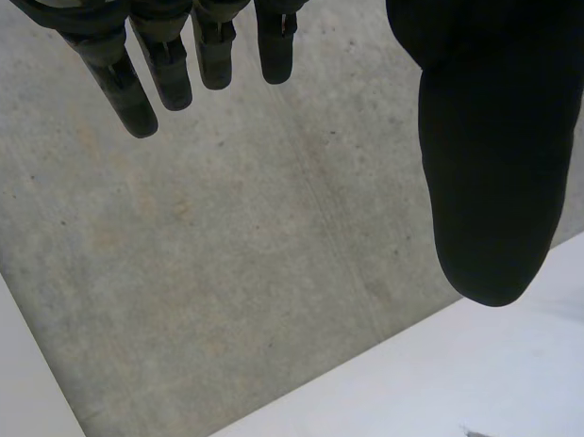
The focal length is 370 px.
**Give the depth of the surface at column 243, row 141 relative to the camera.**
The depth is 70.2 centimetres.

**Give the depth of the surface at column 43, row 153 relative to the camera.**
The depth is 64.1 centimetres.

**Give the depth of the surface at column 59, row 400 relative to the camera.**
The depth is 61.6 centimetres.

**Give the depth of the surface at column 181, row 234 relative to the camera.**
The depth is 68.0 centimetres.

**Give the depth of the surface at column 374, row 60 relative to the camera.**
The depth is 75.0 centimetres.

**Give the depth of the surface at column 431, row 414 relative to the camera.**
The depth is 50.0 centimetres.

